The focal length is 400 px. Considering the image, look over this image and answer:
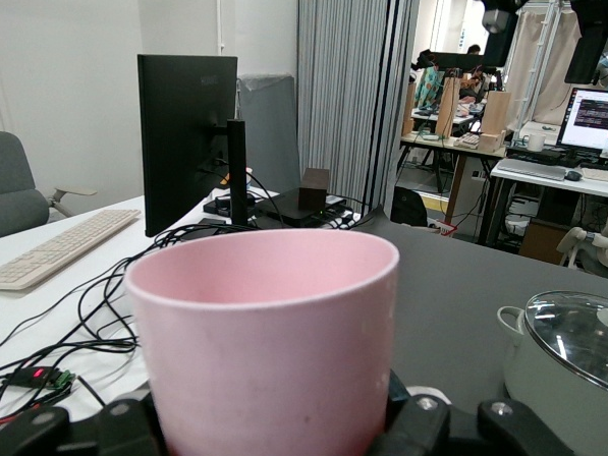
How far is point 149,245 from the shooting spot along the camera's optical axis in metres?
1.03

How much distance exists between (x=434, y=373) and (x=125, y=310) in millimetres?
584

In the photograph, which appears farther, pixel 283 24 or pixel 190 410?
pixel 283 24

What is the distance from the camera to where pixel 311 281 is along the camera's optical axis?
142 mm

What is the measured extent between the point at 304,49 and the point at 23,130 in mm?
1598

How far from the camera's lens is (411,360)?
68.1 centimetres

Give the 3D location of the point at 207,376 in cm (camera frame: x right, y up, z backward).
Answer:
(-2.0, -3.1, -8.2)

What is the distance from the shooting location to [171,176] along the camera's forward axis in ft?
2.55

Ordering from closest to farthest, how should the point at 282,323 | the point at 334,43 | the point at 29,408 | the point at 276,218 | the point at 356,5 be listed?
the point at 282,323
the point at 29,408
the point at 276,218
the point at 356,5
the point at 334,43

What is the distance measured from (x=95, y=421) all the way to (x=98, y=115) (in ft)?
8.32

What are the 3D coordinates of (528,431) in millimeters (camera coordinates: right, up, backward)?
(56, -51, -96)

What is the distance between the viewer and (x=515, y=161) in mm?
2260

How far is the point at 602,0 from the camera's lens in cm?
42.2

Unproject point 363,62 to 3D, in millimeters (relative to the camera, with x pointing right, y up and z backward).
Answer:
(340, 953, -2262)

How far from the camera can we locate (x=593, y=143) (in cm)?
217.9

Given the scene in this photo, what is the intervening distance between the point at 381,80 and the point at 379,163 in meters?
0.26

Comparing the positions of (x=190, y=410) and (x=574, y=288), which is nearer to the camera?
(x=190, y=410)

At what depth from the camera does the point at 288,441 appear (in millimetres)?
86

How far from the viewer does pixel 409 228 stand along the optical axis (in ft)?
4.04

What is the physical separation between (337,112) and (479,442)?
8.128ft

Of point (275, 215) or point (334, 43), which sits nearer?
point (275, 215)

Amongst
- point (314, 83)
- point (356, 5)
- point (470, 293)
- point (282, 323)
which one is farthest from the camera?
point (314, 83)

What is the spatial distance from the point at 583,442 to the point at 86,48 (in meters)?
2.56
